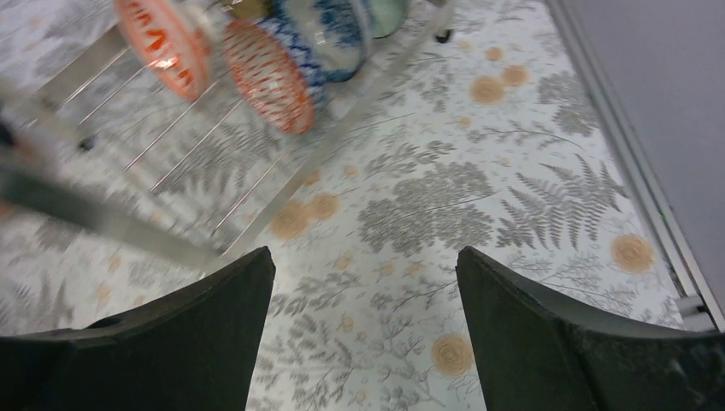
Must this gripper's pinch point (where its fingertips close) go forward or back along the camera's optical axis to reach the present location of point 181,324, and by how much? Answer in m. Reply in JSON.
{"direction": "back", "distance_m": 0.072}

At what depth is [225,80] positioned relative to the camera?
46.4cm

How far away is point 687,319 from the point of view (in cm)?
37.0

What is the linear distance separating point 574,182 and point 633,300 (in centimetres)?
13.2

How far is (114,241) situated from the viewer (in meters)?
0.213

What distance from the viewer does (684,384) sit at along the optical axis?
1.85 inches

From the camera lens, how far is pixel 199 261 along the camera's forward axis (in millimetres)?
311

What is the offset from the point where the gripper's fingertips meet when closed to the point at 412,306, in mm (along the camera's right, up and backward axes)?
(48, -80, -227)

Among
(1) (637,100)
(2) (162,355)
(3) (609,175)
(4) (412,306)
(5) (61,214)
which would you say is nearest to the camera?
(2) (162,355)

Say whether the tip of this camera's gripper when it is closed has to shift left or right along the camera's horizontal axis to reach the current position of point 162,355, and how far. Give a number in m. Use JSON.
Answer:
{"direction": "left", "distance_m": 0.038}

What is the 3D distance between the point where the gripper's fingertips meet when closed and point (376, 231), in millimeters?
251

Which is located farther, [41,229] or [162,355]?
[41,229]

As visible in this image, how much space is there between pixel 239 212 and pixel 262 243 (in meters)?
0.046

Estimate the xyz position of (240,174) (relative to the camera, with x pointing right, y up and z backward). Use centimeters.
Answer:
(-14.5, 4.1, -42.6)

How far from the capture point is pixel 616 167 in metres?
0.412

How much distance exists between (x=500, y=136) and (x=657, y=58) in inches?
7.59

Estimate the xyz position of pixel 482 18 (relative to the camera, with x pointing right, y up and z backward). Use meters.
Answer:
(0.151, 0.247, -0.475)

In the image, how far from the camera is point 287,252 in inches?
15.66

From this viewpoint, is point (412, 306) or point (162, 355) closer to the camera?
point (162, 355)

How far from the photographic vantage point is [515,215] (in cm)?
39.9

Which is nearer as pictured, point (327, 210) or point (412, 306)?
point (412, 306)

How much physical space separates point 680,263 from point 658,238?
3.3cm

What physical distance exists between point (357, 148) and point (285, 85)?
0.105m

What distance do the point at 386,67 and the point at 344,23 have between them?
8.0cm

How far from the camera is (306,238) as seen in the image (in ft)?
1.317

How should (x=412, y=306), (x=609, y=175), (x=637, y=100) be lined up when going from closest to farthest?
(x=412, y=306) → (x=609, y=175) → (x=637, y=100)

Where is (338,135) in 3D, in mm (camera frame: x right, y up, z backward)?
(-32, 87, -435)
